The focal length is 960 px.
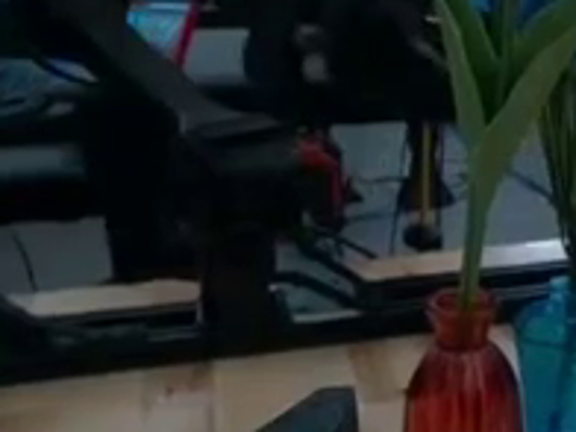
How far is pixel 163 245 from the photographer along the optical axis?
108.1 cm

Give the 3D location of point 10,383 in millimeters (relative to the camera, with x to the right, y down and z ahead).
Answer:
(-177, 111, 673)

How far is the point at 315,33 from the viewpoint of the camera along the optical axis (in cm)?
48.3

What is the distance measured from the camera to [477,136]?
0.378 meters

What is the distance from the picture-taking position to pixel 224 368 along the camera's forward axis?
66.2 cm

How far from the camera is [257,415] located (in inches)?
23.28

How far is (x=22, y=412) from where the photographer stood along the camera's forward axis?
63.0 centimetres

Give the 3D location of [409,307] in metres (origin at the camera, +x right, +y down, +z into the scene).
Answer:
(0.092, 0.067, 0.700)

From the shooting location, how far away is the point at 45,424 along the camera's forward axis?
0.613 meters

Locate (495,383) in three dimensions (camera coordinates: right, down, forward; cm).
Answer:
(10.3, 8.3, 46.0)

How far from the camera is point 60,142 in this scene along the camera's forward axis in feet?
3.654

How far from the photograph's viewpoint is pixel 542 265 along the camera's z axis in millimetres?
761
